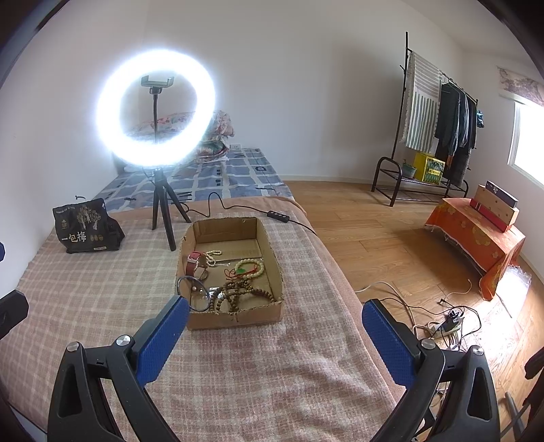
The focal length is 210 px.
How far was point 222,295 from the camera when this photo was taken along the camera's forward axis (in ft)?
1.20

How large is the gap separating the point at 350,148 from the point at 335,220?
0.95m

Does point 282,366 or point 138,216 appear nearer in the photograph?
point 282,366

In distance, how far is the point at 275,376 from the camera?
25.4 cm

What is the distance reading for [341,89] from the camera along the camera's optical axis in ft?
4.79

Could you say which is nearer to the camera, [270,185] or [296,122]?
[270,185]

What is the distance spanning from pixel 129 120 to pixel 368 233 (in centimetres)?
184.9

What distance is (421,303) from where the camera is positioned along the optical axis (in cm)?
75.4

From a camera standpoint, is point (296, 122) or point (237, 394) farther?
point (296, 122)

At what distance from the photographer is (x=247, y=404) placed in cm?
21.6

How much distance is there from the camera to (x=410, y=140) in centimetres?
141.5

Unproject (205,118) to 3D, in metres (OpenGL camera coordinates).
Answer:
(-0.146, 0.252, -0.383)

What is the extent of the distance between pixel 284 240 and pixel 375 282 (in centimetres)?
59.8

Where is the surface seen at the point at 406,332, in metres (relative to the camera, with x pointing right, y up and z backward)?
(0.057, -0.042, -0.070)

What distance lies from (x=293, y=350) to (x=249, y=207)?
1.577 feet

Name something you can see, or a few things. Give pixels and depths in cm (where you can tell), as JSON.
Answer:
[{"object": "red-strap watch", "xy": [193, 262], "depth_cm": 36.7}, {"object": "thin metal bangle", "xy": [194, 294]}, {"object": "tripod", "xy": [165, 218], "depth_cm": 47.1}, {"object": "open cardboard box", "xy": [235, 317], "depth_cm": 28.8}, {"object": "wooden floor", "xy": [391, 245], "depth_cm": 112.9}, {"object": "black printed bag", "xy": [87, 228]}]

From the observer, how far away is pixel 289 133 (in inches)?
65.23

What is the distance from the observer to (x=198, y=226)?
1.565ft
